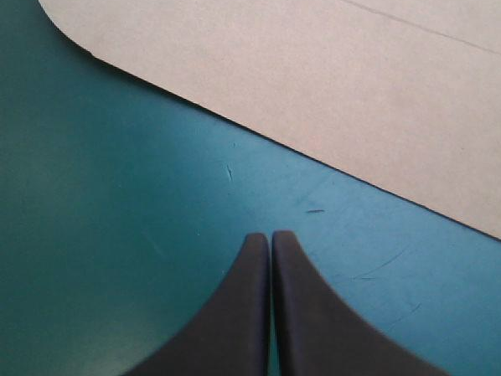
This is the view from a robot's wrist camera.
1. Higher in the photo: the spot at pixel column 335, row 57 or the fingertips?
The spot at pixel column 335, row 57 is higher in the photo.
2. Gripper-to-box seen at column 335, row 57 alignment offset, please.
0.042 metres to the right and 0.038 metres up should do it.
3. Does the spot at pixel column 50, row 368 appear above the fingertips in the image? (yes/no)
No.
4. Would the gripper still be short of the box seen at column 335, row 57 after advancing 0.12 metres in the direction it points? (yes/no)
yes
